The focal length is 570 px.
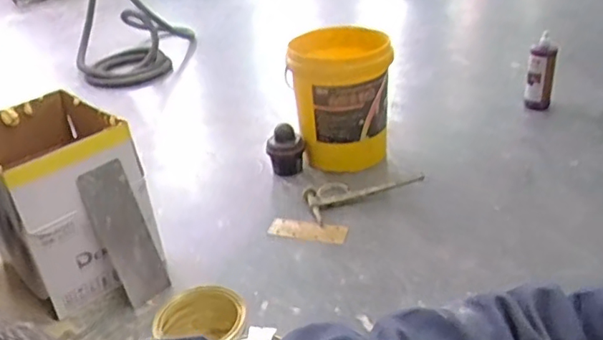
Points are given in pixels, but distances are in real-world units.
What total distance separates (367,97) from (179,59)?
148.9cm

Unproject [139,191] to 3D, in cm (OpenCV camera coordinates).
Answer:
(-35.1, 4.7, 122.9)

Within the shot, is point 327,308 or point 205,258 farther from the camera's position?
point 205,258

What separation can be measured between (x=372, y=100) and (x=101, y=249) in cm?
83.0

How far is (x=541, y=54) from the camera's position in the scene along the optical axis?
1636mm

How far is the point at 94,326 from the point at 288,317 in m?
0.41

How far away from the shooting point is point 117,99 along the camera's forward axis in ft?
8.89

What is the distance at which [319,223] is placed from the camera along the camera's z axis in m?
1.42

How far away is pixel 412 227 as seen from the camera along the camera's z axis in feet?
4.48

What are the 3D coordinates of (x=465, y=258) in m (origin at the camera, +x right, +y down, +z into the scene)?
(0.372, 0.200, 1.286)

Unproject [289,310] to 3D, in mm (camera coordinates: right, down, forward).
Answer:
(-25, 293, 1189)

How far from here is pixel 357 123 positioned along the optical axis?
1.64 meters

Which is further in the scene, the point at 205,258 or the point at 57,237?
the point at 205,258

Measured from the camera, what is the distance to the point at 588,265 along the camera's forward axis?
50.74 inches

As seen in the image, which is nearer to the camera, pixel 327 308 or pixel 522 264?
pixel 327 308

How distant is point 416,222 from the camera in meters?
1.38

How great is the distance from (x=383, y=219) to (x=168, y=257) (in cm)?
51.7

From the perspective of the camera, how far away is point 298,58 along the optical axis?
4.981 ft

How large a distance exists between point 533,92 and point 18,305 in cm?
149.1

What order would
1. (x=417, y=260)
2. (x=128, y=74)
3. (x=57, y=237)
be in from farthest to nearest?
(x=128, y=74) → (x=417, y=260) → (x=57, y=237)

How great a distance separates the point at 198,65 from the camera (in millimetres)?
2834

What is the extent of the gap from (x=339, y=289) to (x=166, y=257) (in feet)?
1.33

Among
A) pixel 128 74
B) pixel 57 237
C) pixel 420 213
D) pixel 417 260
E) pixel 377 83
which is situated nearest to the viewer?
pixel 57 237
